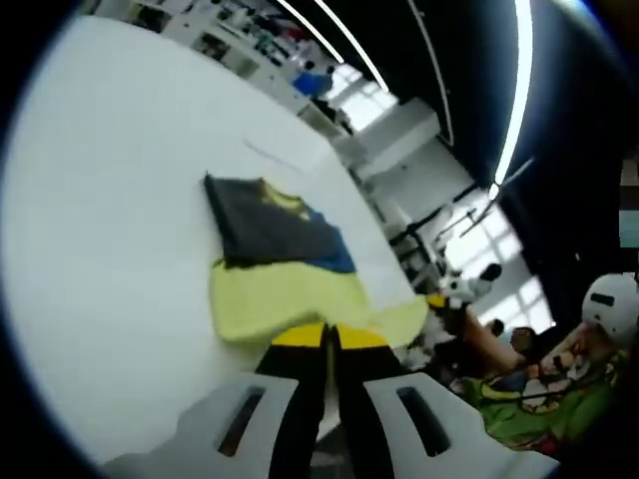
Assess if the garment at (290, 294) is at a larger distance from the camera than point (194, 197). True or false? true
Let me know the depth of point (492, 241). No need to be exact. 363 cm
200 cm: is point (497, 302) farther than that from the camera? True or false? true
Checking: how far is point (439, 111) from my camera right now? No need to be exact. 355 cm
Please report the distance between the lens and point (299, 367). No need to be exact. 7 cm
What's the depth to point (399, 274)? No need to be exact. 82 cm
